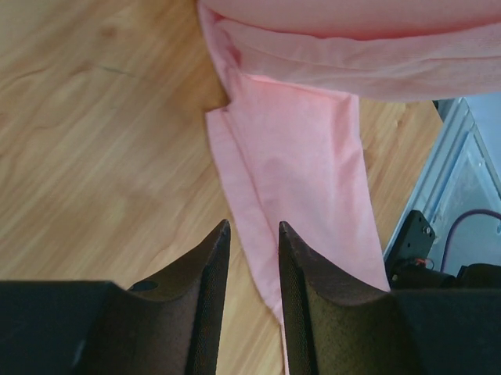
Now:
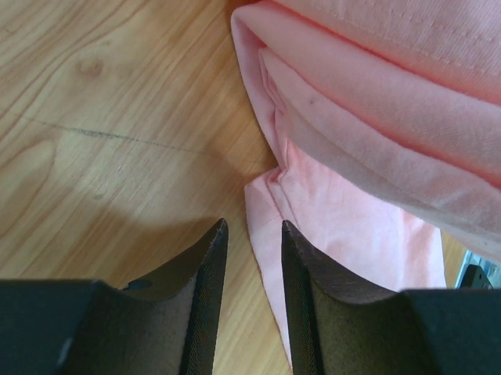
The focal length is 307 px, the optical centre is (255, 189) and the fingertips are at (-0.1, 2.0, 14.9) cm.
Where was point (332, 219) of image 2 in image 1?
[269, 140]
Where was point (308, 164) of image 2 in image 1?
[249, 98]
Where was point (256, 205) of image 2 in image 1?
[215, 129]
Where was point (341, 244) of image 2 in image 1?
[278, 161]
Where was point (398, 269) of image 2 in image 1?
[329, 191]
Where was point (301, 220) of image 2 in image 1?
[246, 138]
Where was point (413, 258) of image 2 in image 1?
[342, 184]
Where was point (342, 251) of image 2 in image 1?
[278, 169]
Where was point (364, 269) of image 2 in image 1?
[297, 186]
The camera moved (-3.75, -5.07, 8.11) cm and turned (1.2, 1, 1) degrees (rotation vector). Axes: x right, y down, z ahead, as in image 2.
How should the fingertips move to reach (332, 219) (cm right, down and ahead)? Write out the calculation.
Same point in image 1: (269, 140)
Lens distortion: small
Without the rotation = (269, 140) rotated by (-1.2, -1, -1) degrees = (263, 146)
Disparity in y = 146 - 219 = -73 px
Pixels from centre = 146 - 189 = -43 px
Depth = (focal length * move down - pixels from centre * move ahead) / disparity = (307 * (-5.07) - (-43) * 8.11) / (-73) = (-1556.49 - (-348.73)) / (-73) = -1207.76 / (-73) = 16.5 cm
Right of the camera = (x - centre x) * depth / focal length = (332 - 255) * 16.5 / 307 = 4.1 cm
Down from the camera = (y - centre y) * depth / focal length = (219 - 189) * 16.5 / 307 = 1.6 cm
Offset = (right, down, depth) - fingertips = (4.1, 1.6, 16.5) - (-0.1, 2.0, 14.9) = (4.2, -0.4, 1.6) cm
Would the fingertips close on that exact spot? maybe
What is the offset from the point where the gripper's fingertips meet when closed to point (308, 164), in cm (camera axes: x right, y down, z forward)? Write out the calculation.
Same point in image 1: (249, 98)
Lens distortion: small
Without the rotation = (249, 98) rotated by (-1.2, -1, -1) degrees = (242, 105)
Disparity in x = 242 - 308 = -66 px
Pixels from centre = 242 - 255 = -13 px
Depth = (focal length * move right - pixels from centre * move ahead) / disparity = (307 * (-3.75) - (-13) * 8.11) / (-66) = (-1151.25 - (-105.43)) / (-66) = -1045.82 / (-66) = 15.8 cm
Right of the camera = (x - centre x) * depth / focal length = (308 - 255) * 15.8 / 307 = 2.7 cm
Down from the camera = (y - centre y) * depth / focal length = (164 - 189) * 15.8 / 307 = -1.3 cm
Offset = (right, down, depth) - fingertips = (2.7, -1.3, 15.8) - (-0.1, 2.0, 14.9) = (2.8, -3.3, 0.9) cm
Would the fingertips close on that exact spot? no
